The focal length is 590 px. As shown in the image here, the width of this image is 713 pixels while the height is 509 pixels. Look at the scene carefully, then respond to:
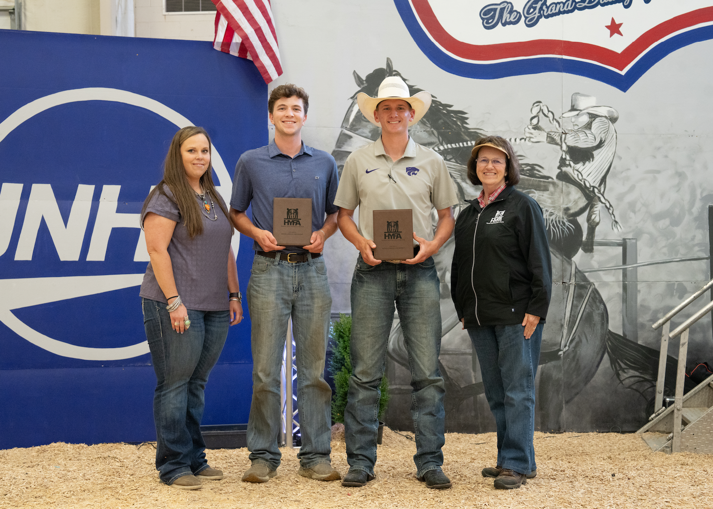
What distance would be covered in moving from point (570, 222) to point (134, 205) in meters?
3.70

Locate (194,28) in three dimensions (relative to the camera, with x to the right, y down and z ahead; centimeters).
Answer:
(-215, -301, 786)

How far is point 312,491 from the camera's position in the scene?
3.05m

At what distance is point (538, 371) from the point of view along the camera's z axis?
5211 mm

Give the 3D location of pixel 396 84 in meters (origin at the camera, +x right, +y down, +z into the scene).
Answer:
(0.22, -0.95, 3.29)

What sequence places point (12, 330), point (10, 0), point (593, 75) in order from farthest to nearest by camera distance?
point (10, 0) > point (593, 75) > point (12, 330)

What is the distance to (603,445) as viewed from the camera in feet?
15.7

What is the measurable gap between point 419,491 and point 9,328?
3.27 metres

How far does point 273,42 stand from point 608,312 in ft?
12.2

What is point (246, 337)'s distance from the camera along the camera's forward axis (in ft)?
15.3

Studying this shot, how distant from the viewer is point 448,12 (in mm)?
5160

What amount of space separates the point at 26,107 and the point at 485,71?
3.73 m

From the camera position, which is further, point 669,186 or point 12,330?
point 669,186

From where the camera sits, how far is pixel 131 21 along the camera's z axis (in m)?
7.59

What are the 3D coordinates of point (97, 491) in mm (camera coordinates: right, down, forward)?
(-1400, 1280, 3189)

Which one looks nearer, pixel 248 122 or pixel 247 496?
pixel 247 496

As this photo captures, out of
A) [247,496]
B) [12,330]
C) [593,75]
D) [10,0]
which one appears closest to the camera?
[247,496]

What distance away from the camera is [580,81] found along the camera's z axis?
5250 mm

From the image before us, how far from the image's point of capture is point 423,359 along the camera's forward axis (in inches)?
125

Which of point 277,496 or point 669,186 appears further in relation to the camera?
point 669,186

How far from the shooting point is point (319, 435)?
333cm

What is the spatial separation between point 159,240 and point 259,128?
1975 millimetres

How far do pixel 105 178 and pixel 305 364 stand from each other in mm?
2362
